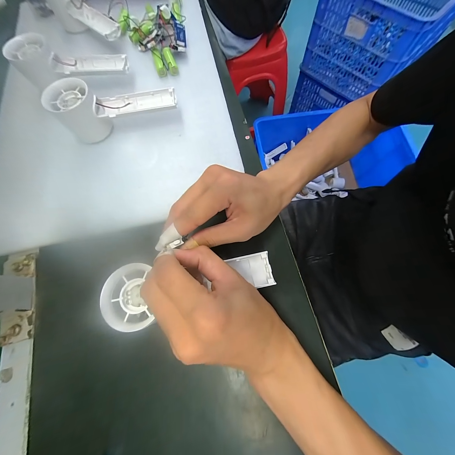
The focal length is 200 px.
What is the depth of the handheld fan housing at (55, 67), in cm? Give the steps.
Endpoints: (7, 42), (127, 71)
Actual size ≈ 19.0 cm
Apparent size = sqrt((127 - 7)^2 + (71 - 42)^2) = 123 px
Distance = focal length * actual size / apparent size = 200 * 19.0 / 123 = 30.9 cm
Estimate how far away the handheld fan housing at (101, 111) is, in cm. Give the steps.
Endpoints: (42, 93), (176, 106)
Actual size ≈ 18.5 cm
Apparent size = sqrt((176 - 42)^2 + (106 - 93)^2) = 135 px
Distance = focal length * actual size / apparent size = 200 * 18.5 / 135 = 27.4 cm
